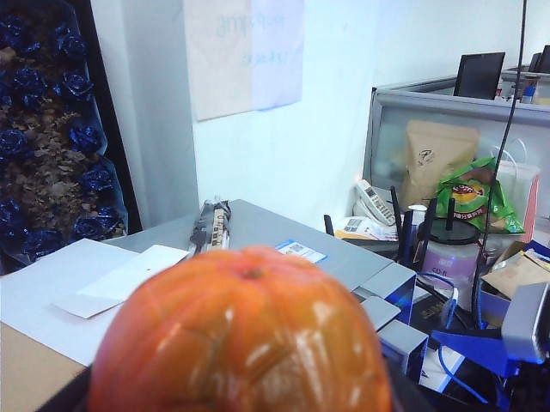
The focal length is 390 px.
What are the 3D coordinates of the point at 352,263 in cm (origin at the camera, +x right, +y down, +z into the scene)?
(8.4, 6.8, 46.9)

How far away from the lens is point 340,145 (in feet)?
3.436

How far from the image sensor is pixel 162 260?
0.453 meters

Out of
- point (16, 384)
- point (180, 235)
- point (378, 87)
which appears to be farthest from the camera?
point (378, 87)

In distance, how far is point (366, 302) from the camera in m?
0.401

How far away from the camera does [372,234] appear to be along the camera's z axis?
41.42 inches

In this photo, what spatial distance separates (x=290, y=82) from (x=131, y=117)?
33.1 cm

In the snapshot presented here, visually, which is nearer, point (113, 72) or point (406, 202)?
point (113, 72)

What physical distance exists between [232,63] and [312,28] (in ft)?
0.776

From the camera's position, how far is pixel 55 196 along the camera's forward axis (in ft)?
1.946

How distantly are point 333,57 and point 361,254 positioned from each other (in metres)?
0.590

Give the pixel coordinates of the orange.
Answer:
(241, 334)

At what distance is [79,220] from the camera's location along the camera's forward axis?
0.604 m

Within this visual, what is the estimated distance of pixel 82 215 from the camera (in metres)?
0.608

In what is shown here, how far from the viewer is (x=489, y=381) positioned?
0.749m

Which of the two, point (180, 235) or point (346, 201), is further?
point (346, 201)

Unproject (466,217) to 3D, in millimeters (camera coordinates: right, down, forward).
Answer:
(460, 27, 981)

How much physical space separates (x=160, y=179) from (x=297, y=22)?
1.390ft
